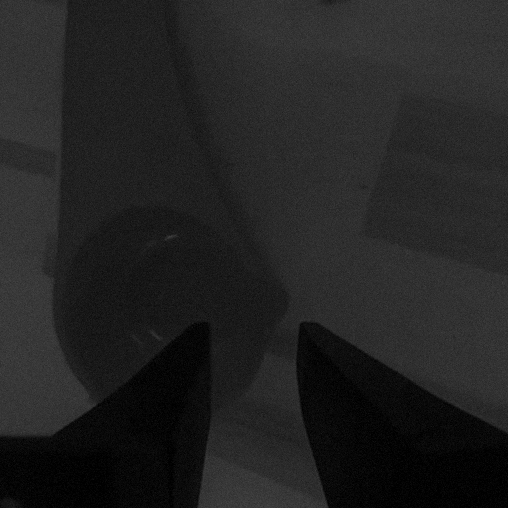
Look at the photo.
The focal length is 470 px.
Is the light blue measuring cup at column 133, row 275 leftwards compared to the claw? yes
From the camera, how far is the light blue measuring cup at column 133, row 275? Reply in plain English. The light blue measuring cup at column 133, row 275 has a depth from the camera of 5.5 inches.
